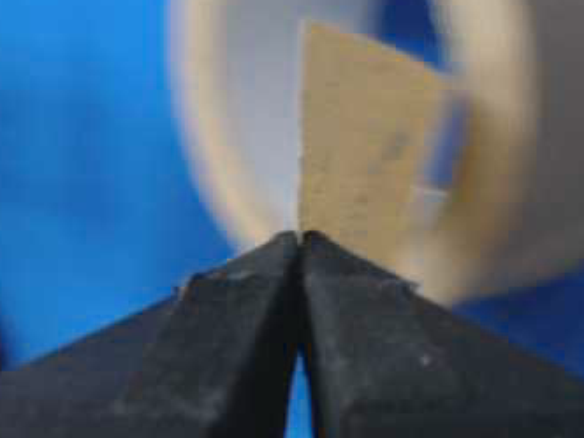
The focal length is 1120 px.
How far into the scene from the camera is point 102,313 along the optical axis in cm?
39.7

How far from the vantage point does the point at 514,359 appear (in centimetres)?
9.1

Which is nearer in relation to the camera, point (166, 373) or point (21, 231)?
point (166, 373)

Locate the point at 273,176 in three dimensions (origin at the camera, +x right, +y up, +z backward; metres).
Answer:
(-0.004, 0.009, -0.244)

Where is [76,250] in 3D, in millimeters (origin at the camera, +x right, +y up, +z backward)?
(-78, -11, -403)

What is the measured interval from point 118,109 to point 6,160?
88 mm

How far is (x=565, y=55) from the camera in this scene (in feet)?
0.620

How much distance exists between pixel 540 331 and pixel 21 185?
241mm

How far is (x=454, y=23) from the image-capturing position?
0.627 ft

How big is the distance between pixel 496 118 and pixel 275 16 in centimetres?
8.0

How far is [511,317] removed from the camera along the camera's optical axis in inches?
10.03

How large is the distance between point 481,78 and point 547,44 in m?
0.012

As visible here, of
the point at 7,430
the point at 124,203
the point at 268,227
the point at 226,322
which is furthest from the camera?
the point at 124,203

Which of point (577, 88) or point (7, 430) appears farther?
point (577, 88)

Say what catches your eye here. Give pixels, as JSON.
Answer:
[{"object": "tape roll", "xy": [451, 73]}]

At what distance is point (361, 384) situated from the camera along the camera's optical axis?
0.083 meters

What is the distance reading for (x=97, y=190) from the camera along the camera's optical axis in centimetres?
38.5

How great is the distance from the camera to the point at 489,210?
0.190 meters
